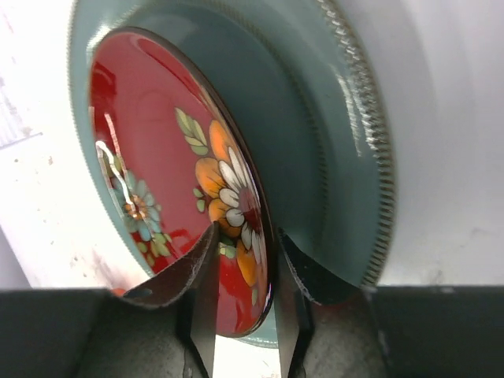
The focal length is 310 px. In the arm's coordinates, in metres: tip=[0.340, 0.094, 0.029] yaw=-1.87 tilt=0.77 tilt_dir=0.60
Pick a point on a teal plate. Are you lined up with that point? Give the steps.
Teal plate: at (284, 63)
Where the gripper would land if it went straight down: (246, 232)
Error right in the image ~ 0.007 m
Error up in the image ~ 0.075 m
Image right, in the arm's axes = (cos(yaw), sin(yaw)) = (cos(-1.87), sin(-1.87)) = (-0.295, -0.956)
Image up, in the arm's axes = (-sin(yaw), cos(yaw)) = (0.956, -0.295)
Move = error right * image right + error up * image up = 0.007 * (-0.295, -0.956) + 0.075 * (0.956, -0.295) = (0.070, -0.029) m
Target = tip + move = (0.340, 0.094) + (0.070, -0.029) = (0.410, 0.065) m
Length of the move = sqrt(0.070**2 + (-0.029)**2) = 0.076 m
Lined up (within 0.02 m)? 0.076 >= 0.02, so no
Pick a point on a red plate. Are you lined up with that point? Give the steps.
Red plate: at (177, 172)
Where the gripper would land if it went straight down: (246, 232)
Error right in the image ~ -0.043 m
Error up in the image ~ 0.022 m
Image right, in the arm's axes = (cos(yaw), sin(yaw)) = (cos(-1.87), sin(-1.87)) = (-0.295, -0.956)
Image up, in the arm's axes = (-sin(yaw), cos(yaw)) = (0.956, -0.295)
Move = error right * image right + error up * image up = -0.043 * (-0.295, -0.956) + 0.022 * (0.956, -0.295) = (0.034, 0.035) m
Target = tip + move = (0.340, 0.094) + (0.034, 0.035) = (0.374, 0.129) m
Length of the move = sqrt(0.034**2 + 0.035**2) = 0.049 m
Lined up (within 0.02 m)? 0.049 >= 0.02, so no
